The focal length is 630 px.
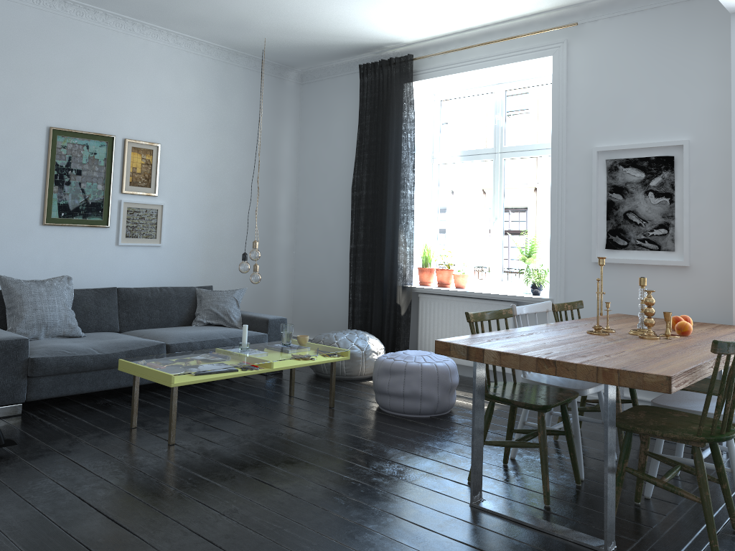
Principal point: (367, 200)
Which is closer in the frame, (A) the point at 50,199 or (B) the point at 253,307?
(A) the point at 50,199

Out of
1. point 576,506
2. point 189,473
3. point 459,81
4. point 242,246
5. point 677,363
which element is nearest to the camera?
point 677,363

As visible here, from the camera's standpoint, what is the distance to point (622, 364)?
244 cm

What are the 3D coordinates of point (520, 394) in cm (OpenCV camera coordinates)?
(74, 94, 307)

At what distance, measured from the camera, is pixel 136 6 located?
537cm

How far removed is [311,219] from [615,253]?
3388mm

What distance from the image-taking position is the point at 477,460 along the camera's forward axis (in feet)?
9.30

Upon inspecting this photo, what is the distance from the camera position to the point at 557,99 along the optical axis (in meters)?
5.15

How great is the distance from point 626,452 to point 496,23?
12.6 ft

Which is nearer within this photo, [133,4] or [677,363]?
[677,363]

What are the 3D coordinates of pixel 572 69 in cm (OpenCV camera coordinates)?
(166, -106, 511)

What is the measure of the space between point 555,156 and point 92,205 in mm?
3951

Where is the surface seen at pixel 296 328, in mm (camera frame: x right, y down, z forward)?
(-799, 1441, 7072)

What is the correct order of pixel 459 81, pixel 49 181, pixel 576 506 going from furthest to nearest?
1. pixel 459 81
2. pixel 49 181
3. pixel 576 506

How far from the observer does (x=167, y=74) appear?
605 cm

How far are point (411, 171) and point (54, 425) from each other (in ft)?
11.7

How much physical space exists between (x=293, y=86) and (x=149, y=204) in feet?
7.37

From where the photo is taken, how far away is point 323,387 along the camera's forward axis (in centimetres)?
501

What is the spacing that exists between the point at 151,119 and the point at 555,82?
3.64m

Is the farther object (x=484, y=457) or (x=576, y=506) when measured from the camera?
(x=484, y=457)

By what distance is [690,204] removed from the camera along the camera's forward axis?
4446 mm

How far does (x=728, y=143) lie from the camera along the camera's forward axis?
14.1 feet

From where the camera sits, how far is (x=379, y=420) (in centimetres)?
414
